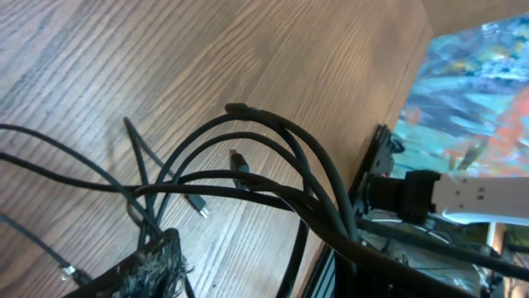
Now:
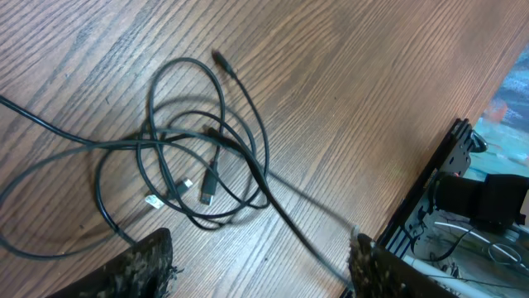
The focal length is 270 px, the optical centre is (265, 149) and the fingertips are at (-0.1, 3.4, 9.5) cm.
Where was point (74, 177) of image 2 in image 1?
out of view
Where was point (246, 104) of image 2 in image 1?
[176, 131]
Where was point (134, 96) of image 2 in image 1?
[46, 135]
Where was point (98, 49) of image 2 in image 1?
out of view
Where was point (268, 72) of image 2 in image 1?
[195, 98]
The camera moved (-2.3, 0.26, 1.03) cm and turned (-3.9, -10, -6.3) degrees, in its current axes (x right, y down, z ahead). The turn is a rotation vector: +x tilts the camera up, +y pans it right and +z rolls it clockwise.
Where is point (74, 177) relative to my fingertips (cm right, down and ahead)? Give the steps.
Same point in image 1: out of view, so can't triangulate
Depth by eye ≈ 24.7 cm
Right of the camera ≈ -17.7 cm
Down from the camera ≈ 2.6 cm
From the fingertips = (right, down, depth) - fingertips = (-17.7, 2.6, 24.7) - (-0.1, 3.4, 9.5) = (-17.6, -0.8, 15.2) cm
Between the fingers? no
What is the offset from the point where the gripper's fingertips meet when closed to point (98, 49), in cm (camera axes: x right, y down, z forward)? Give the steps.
Same point in image 1: out of view, so can't triangulate
Depth by eye ≈ 24.2 cm
Right of the camera ≈ -15.1 cm
Down from the camera ≈ -9.1 cm
From the fingertips = (right, down, depth) - fingertips = (-15.1, -9.1, 24.2) - (-0.1, 3.4, 9.5) = (-15.0, -12.5, 14.7) cm
Between the fingers? no
